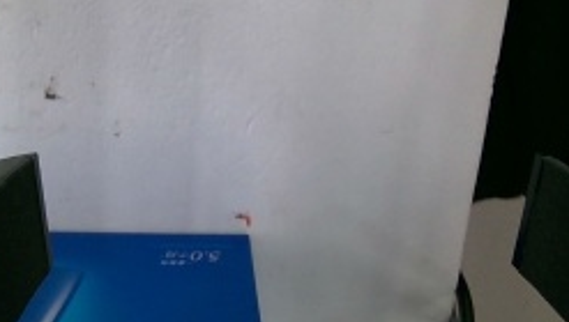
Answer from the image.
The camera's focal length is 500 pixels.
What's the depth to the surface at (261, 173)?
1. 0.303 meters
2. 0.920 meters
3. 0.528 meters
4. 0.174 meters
1

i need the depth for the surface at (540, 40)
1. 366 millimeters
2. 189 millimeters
1

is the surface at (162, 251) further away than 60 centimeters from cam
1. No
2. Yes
1

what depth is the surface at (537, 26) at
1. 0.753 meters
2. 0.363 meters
2

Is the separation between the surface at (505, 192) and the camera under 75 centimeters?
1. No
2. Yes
2

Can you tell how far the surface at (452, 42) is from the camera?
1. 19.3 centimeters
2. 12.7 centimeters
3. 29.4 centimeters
3

